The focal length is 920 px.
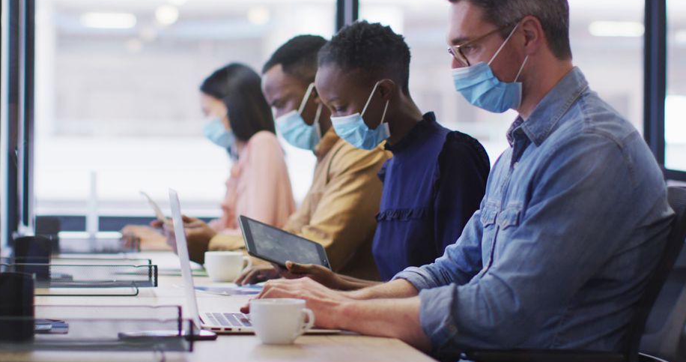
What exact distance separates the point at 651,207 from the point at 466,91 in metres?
0.50

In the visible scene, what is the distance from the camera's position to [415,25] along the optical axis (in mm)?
4815

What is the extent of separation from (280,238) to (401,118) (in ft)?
1.75

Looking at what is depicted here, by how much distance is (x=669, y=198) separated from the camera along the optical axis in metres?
1.60

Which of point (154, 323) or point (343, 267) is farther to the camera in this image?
point (343, 267)

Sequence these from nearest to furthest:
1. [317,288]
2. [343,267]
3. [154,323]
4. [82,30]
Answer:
[154,323] < [317,288] < [343,267] < [82,30]

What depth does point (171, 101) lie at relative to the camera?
477 cm

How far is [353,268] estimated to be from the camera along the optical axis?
8.92 ft

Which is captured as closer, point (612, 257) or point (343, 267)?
point (612, 257)

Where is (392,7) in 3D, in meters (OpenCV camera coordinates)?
(0.25, -0.90, 4.78)

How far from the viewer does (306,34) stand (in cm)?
338

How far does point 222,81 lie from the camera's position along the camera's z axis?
4.31 metres

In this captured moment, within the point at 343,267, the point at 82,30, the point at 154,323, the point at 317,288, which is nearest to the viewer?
the point at 154,323

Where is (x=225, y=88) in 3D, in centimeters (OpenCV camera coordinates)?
(-54, -43, 426)

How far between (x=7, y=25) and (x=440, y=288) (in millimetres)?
2667

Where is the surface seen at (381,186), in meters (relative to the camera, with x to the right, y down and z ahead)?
(0.11, 0.02, 2.71)

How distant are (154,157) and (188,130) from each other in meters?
0.22

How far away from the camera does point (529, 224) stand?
151 centimetres

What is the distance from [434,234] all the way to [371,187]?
0.48m

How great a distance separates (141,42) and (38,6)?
537 millimetres

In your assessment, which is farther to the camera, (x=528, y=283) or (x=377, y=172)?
(x=377, y=172)

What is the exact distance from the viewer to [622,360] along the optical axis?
1468 millimetres

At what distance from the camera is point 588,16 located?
4894 millimetres
